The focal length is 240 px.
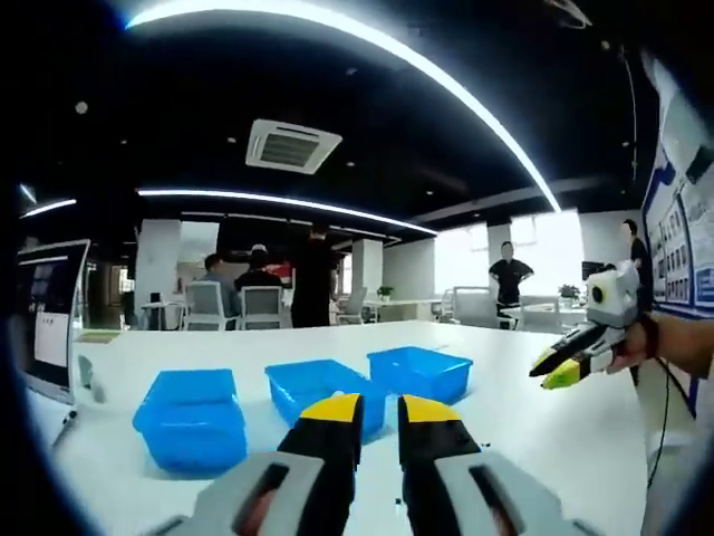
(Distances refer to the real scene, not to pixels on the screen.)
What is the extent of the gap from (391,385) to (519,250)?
4935 mm

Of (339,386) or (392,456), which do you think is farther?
(339,386)

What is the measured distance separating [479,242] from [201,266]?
18.291 ft

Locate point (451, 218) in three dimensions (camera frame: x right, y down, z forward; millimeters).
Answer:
(1731, -1594, 4861)

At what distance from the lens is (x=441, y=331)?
3.343ft

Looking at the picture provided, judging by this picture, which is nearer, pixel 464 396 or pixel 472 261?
pixel 464 396

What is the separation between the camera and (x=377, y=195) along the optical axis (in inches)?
151.13

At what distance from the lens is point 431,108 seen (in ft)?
5.537

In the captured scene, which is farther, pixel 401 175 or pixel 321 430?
pixel 401 175

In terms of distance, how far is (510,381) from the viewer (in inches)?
15.01

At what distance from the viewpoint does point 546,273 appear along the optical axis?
3673 mm

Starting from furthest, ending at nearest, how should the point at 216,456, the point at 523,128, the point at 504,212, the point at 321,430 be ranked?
the point at 504,212
the point at 523,128
the point at 216,456
the point at 321,430

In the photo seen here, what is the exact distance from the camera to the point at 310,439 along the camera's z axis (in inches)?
2.75

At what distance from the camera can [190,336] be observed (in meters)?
0.670

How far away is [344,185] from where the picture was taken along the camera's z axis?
338.4cm

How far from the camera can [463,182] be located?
3.260 metres

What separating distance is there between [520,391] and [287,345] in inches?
25.78

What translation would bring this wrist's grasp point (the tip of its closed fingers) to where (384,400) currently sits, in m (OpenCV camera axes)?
(0.016, 0.083, 0.139)

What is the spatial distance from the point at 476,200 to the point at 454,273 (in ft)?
6.255

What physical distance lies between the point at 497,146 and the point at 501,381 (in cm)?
292.6

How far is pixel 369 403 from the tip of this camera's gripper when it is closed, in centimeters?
15.0

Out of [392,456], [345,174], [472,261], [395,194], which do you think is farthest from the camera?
[472,261]

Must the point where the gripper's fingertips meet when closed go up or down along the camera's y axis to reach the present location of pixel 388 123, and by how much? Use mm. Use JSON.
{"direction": "up", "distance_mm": 1735}

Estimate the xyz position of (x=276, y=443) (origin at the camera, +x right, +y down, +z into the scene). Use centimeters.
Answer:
(-11.1, 17.5, 20.9)

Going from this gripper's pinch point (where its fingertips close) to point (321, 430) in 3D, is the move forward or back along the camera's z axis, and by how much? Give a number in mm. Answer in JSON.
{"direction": "back", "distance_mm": 48}

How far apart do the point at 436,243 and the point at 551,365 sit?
586.2cm

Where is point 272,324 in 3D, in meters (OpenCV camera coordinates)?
(-1.081, 0.368, 2.344)
